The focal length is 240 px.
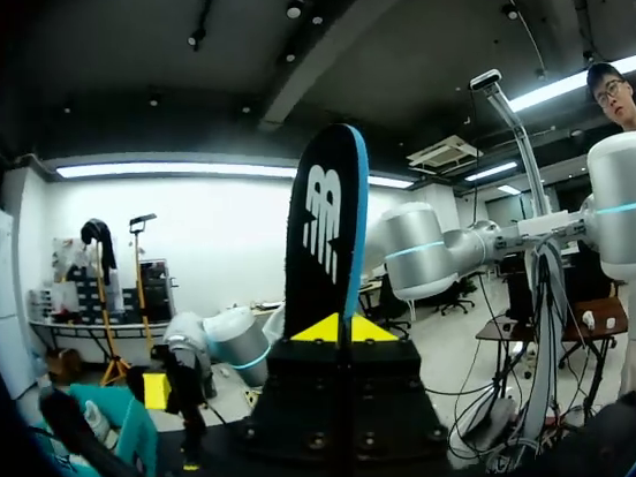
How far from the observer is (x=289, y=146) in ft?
10.923

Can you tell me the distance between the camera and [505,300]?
127.18 inches

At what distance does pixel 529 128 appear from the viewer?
2.804 meters

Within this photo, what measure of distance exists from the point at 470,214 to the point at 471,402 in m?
5.778

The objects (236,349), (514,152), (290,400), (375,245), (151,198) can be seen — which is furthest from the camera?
(514,152)

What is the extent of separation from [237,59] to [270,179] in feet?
5.881

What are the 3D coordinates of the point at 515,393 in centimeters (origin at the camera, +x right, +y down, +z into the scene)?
(136.4, 115.4, 102.3)

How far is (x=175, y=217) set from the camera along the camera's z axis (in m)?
2.729

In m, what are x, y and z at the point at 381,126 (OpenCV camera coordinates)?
(1.072, -1.938, 3.764)

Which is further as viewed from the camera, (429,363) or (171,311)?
(171,311)

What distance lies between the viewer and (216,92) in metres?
2.481

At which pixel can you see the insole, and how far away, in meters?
[325,227], 0.144 meters

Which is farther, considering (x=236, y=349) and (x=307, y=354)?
(x=236, y=349)

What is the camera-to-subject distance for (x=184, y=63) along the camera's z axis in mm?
1839

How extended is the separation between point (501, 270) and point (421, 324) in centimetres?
379.3

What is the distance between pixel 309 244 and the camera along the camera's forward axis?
15.9cm

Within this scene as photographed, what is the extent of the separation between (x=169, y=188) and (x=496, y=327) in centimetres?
357.4

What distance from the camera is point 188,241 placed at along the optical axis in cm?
276.4
